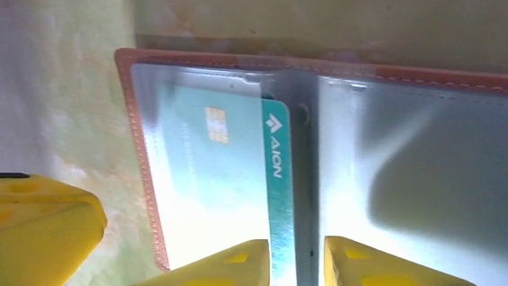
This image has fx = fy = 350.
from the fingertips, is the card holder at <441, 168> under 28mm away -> No
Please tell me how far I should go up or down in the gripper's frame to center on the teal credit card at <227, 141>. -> 21mm up
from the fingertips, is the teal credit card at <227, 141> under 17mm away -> No
